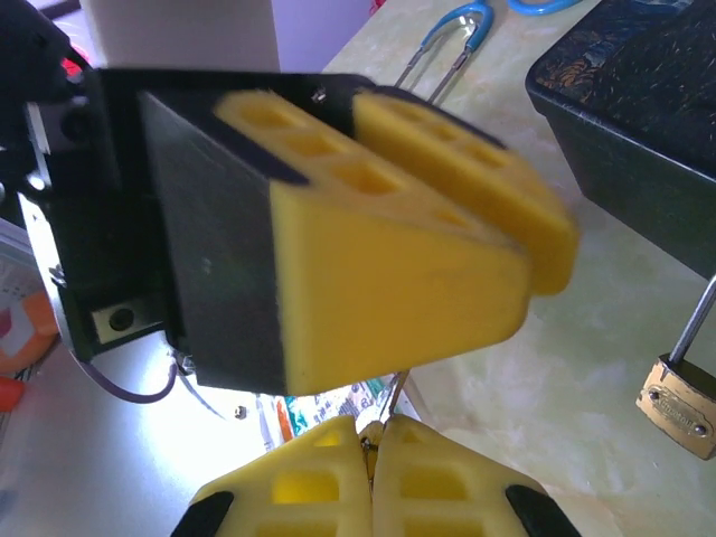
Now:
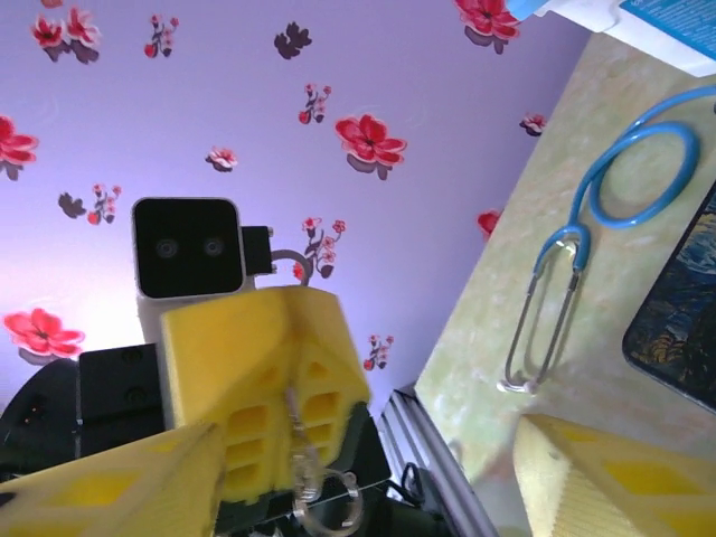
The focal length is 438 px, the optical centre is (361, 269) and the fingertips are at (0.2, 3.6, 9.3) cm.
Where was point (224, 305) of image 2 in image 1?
out of view
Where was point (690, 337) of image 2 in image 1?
[607, 63]
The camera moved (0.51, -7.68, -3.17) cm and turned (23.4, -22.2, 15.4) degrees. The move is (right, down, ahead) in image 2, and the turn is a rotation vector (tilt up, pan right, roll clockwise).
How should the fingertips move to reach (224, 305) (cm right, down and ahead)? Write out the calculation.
In image 1: out of view, so can't triangulate
Depth by eye ≈ 10.3 cm
Right of the camera = (x - centre x) × depth / focal length = (224 - 361) × 10.3 / 438 = -3.2 cm
Down from the camera = (y - centre y) × depth / focal length = (305 - 269) × 10.3 / 438 = 0.8 cm
Offset = (right, down, depth) - fingertips = (-3.2, 0.8, 10.3) - (0.2, 3.6, 9.3) = (-3.4, -2.8, 1.0) cm
Would the fingertips close on that exact spot? no
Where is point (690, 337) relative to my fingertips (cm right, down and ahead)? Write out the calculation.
In image 1: (607, 63)
Lens distortion: small
With the camera's turn undone = (607, 63) rotated by (-23.4, 22.2, -15.4) degrees = (778, 135)
Parallax in y = 135 - 337 = -202 px
Pixels from centre = 135 - 269 = -134 px
Depth = (focal length × move down - pixels from centre × move ahead) / parallax = (438 × (-7.68) - (-134) × (-3.17)) / (-202) = (-3363.84 - 424.78) / (-202) = -3788.62 / (-202) = 18.8 cm
Right of the camera ≈ 14.4 cm
Down from the camera ≈ 3.0 cm
Offset = (right, down, depth) - fingertips = (14.4, 3.0, 18.8) - (0.2, 3.6, 9.3) = (14.2, -0.6, 9.5) cm
Would the fingertips close on that exact spot? no
